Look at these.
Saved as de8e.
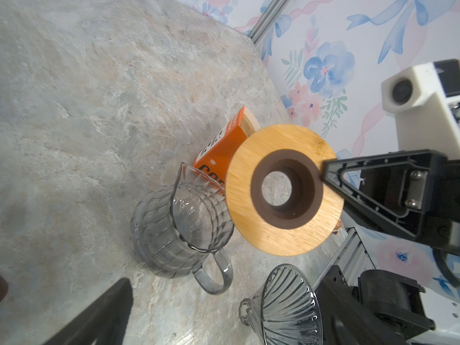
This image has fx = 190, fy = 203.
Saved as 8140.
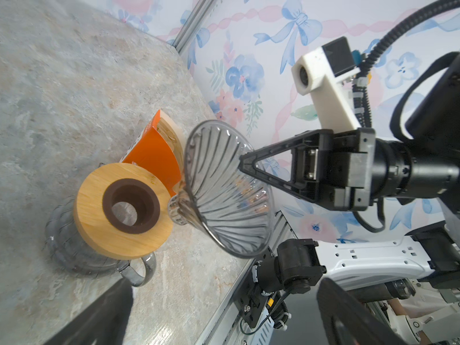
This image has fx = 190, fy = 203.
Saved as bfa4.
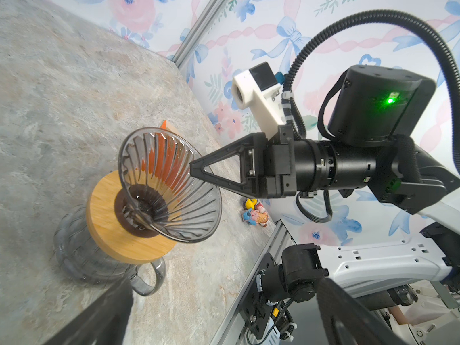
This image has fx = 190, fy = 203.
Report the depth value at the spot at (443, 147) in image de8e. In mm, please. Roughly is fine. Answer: Somewhere near 164 mm.
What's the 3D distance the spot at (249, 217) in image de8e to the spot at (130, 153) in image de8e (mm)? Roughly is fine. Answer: 208 mm or so.
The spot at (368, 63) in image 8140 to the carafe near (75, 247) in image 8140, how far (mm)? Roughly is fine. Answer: Just about 342 mm.
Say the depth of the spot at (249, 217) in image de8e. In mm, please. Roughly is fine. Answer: Somewhere near 150 mm.
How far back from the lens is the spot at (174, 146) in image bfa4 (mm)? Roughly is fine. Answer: Looks like 212 mm.
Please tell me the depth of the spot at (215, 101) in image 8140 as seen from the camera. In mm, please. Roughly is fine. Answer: 776 mm.
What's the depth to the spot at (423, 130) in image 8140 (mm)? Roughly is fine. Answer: Around 174 mm.
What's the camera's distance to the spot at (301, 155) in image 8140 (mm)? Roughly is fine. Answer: The camera is 194 mm from the spot at (301, 155) in image 8140.
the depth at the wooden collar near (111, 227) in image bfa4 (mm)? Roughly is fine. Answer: Roughly 176 mm from the viewpoint.
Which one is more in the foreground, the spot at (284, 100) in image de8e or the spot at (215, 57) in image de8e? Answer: The spot at (215, 57) in image de8e sits closer.
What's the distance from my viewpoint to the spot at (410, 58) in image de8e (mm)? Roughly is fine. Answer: About 482 mm from the camera.
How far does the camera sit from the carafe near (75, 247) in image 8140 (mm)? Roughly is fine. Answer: It's roughly 199 mm from the lens.
